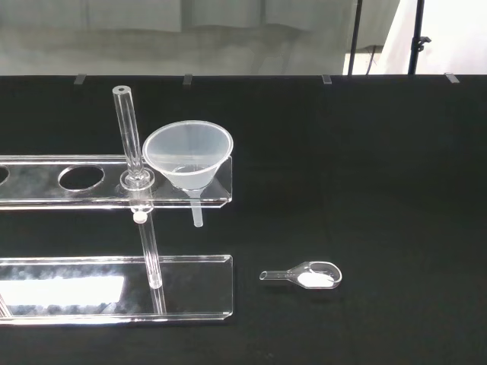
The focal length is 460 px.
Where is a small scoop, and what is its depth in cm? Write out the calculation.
Position in the image: (309, 275)
Edges: (259, 275), (342, 275)
Apparent size = 342 - 259 = 83 px
True size ≈ 10.7 cm
Distance = focal length · true size / apparent size = 460 · 10.7 / 83 = 59.3 cm
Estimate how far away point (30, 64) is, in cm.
142.8
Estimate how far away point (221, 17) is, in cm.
133.8
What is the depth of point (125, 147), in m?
0.456
